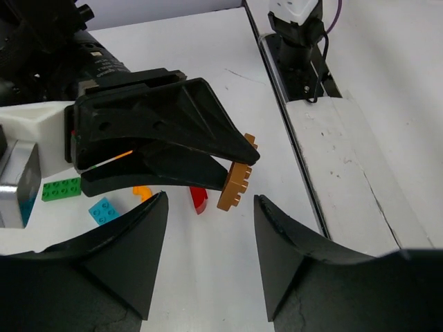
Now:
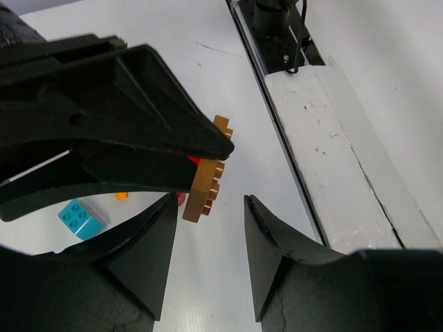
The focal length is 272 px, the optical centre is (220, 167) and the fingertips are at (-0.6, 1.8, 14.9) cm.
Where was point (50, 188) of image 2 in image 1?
[122, 175]
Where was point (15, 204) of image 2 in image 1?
[99, 183]
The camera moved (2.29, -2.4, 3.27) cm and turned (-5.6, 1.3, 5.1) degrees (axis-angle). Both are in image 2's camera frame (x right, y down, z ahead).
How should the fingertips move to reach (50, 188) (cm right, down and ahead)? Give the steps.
Same point in image 1: (122, 175)
Lens distortion: small
With the camera's turn undone = (122, 175) rotated by (5.6, -1.3, -5.1) degrees = (115, 157)
Parallax in x = 115 - 50 = 65 px
Pixels from centre = 115 - 220 = -105 px
Depth = (focal length * move right - pixels from centre * move ahead) / parallax = (272 * 2.29 - (-105) * 3.27) / 65 = (622.88 - (-343.35)) / 65 = 966.23 / 65 = 14.9 cm
Right of the camera: about -9.5 cm
Down from the camera: about 1.2 cm
Offset = (right, down, depth) - fingertips = (-9.5, 1.2, 14.9) - (-0.6, 1.8, 14.9) = (-8.9, -0.6, 0.0) cm
Between the fingers? no
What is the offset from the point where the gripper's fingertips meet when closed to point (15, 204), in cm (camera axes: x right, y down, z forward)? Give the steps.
Same point in image 1: (99, 183)
Lens distortion: small
With the camera's turn undone = (99, 183) rotated by (5.6, -1.3, -5.1) degrees = (93, 168)
Parallax in x = 93 - 15 = 78 px
Pixels from centre = 93 - 220 = -127 px
Depth = (focal length * move right - pixels from centre * move ahead) / parallax = (272 * 2.29 - (-127) * 3.27) / 78 = (622.88 - (-415.29)) / 78 = 1038.17 / 78 = 13.3 cm
Right of the camera: about -10.2 cm
Down from the camera: about 1.8 cm
Offset = (right, down, depth) - fingertips = (-10.2, 1.8, 13.3) - (-0.6, 1.8, 14.9) = (-9.6, 0.0, -1.6) cm
Between the fingers? no
